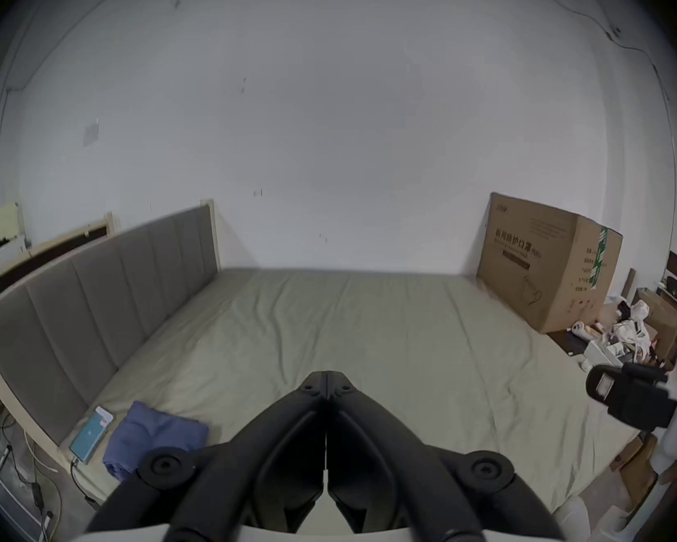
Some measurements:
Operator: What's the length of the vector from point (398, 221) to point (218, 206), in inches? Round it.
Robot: I get 37 in.
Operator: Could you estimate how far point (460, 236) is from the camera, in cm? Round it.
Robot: Depth: 117 cm.
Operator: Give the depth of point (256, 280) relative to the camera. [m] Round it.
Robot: 1.05 m from the camera.
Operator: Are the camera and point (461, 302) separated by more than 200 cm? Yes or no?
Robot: no
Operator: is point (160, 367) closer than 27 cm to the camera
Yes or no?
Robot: no
